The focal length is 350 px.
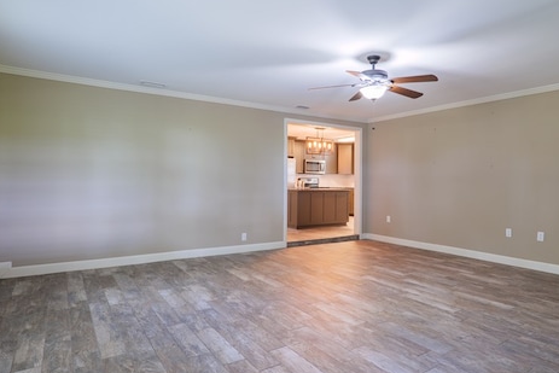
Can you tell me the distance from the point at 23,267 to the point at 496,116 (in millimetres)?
6634

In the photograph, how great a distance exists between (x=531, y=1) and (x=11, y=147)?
5.40 metres

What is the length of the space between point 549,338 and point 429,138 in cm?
396

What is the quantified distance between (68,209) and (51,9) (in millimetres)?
2631

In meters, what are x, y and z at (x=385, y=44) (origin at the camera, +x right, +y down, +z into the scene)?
(0.99, -1.32, 3.18)

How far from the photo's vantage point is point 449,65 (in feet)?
12.2

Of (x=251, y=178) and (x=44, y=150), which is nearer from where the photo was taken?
(x=44, y=150)

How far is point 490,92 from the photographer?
4.79m

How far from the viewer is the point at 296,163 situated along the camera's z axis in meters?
10.4

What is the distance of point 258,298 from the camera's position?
141 inches

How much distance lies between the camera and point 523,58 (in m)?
3.44

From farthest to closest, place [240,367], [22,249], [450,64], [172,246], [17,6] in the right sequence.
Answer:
[172,246], [22,249], [450,64], [17,6], [240,367]

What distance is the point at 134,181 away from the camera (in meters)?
5.01

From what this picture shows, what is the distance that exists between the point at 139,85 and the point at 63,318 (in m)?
3.09

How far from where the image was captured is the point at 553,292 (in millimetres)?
3629

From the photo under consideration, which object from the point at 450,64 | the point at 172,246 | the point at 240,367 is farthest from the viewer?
the point at 172,246

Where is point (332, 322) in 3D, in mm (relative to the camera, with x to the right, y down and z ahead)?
(456, 1156, 2960)

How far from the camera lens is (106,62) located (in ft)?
13.1

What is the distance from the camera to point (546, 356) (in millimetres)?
2314

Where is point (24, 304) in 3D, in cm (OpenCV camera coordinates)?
(-238, 111, 347)

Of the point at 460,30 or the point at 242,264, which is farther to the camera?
the point at 242,264

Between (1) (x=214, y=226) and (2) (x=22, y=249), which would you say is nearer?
(2) (x=22, y=249)

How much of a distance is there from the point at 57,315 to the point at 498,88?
568cm
